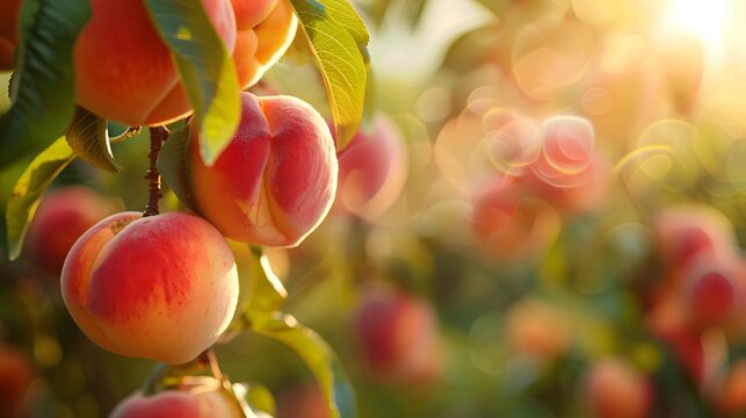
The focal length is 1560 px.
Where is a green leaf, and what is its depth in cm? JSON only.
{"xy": [33, 192], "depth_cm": 67.8}
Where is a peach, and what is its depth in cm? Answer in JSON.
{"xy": [152, 285], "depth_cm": 62.3}
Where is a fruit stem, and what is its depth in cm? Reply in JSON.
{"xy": [153, 168], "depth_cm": 65.4}
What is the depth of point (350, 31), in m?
0.665
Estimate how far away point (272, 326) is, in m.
0.773
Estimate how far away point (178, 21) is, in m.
0.561
